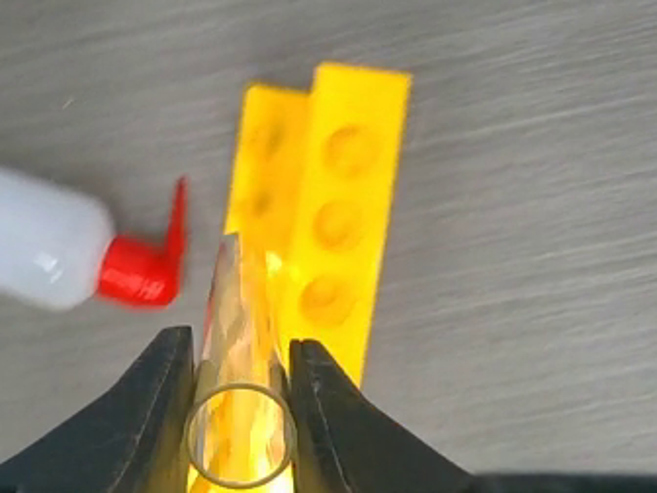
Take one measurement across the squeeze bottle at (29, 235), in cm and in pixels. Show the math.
Physical size ~ 5.8 cm
Opposite edges: (21, 297), (37, 181)
Size in pixels = sqrt((37 - 21)**2 + (297 - 181)**2) = 117 px
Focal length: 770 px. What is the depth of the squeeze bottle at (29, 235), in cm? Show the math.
Distance = focal length * physical size / size in pixels = 770 * 5.8 / 117 = 38.2 cm
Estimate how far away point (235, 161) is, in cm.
39.3
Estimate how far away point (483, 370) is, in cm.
40.8
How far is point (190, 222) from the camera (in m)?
0.416
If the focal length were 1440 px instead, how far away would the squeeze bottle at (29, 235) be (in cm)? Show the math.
Distance = focal length * physical size / size in pixels = 1440 * 5.8 / 117 = 71.4 cm
